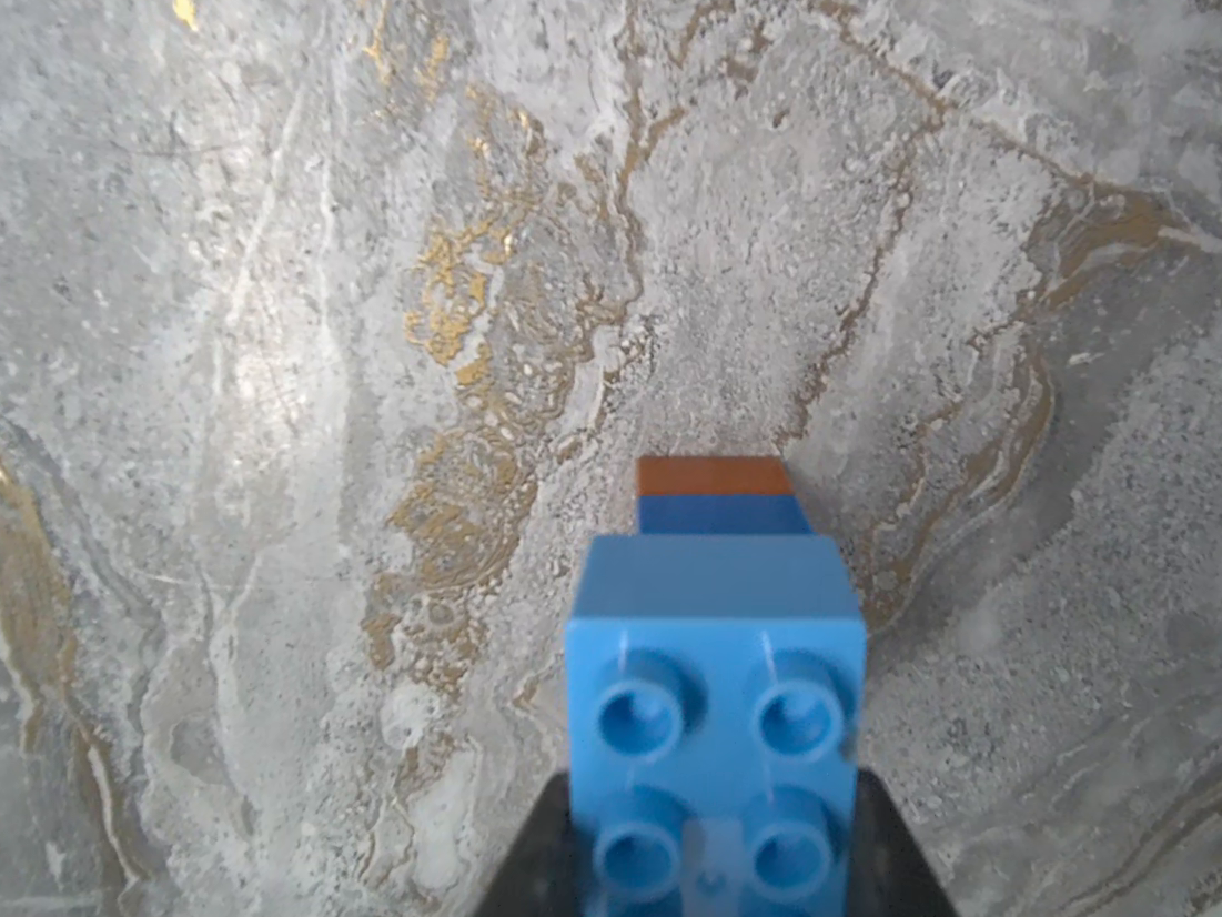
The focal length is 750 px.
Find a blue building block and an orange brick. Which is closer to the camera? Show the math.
Blue building block: at (718, 626), depth ≈ 8.0 cm
Orange brick: at (666, 474), depth ≈ 15.4 cm
Depths: 8.0 < 15.4
Closer: blue building block
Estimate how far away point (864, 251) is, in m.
0.16
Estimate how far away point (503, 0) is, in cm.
13.7
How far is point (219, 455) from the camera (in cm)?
15.3
